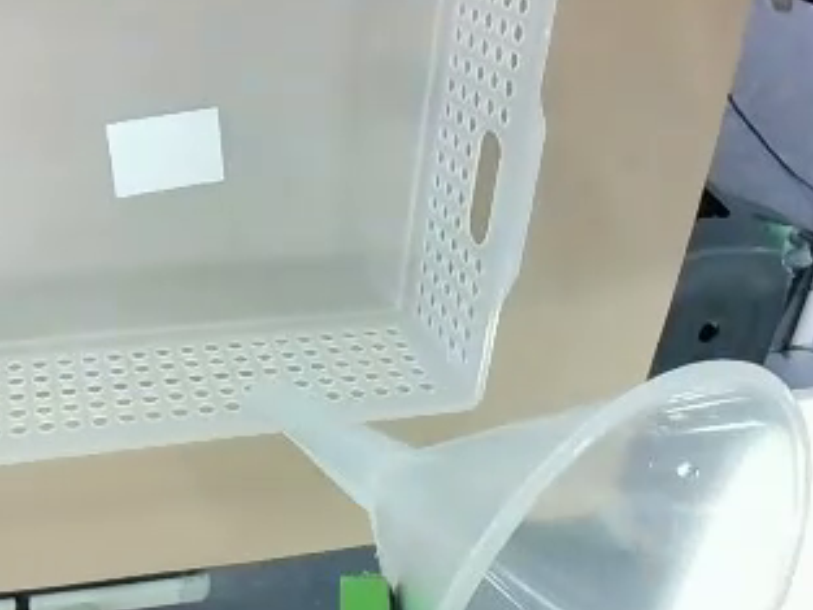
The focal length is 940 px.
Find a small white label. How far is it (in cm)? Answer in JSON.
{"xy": [162, 151], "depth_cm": 40.6}
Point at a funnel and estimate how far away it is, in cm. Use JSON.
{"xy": [606, 546], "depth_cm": 18.1}
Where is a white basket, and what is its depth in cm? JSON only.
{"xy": [58, 255], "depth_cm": 41.5}
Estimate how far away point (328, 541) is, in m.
0.57
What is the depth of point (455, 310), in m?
0.46
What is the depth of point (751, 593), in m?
0.17
